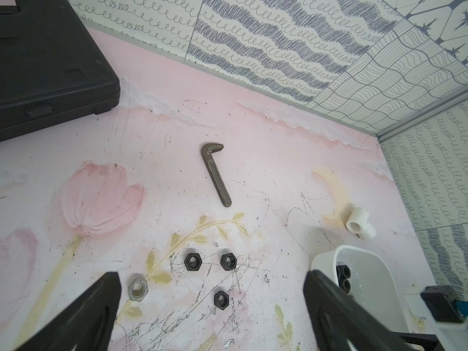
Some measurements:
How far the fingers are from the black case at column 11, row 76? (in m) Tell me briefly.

My estimate: 0.375 m.

